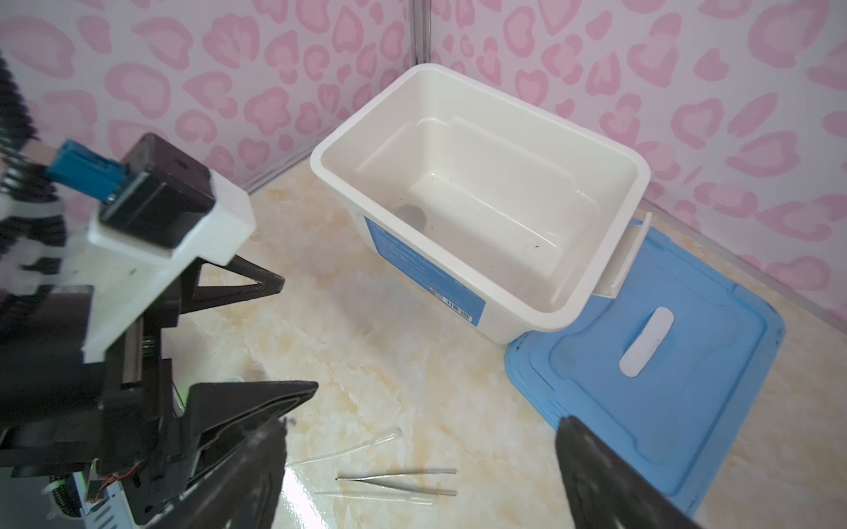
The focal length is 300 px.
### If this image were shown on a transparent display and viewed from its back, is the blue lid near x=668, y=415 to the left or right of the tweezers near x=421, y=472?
Left.

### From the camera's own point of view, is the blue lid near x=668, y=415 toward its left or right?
Right.

